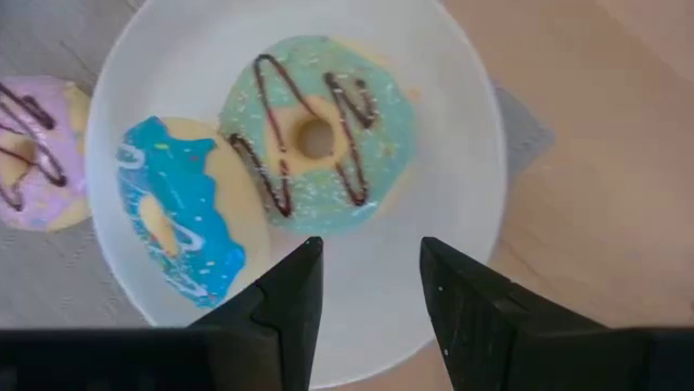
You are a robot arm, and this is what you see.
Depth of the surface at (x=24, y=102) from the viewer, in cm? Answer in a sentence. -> The camera sees the surface at (x=24, y=102) at a depth of 17.8 centimetres.
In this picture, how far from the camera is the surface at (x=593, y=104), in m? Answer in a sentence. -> From the viewpoint of this photo, the surface at (x=593, y=104) is 0.150 metres away.
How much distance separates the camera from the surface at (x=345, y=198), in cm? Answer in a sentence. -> The distance between the lens and the surface at (x=345, y=198) is 14.3 centimetres.
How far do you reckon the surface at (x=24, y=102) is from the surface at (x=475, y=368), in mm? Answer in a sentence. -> As the crow flies, the surface at (x=24, y=102) to the surface at (x=475, y=368) is 234 millimetres.
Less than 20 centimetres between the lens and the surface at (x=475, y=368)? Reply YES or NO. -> YES.
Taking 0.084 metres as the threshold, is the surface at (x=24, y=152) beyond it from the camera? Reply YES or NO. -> YES.
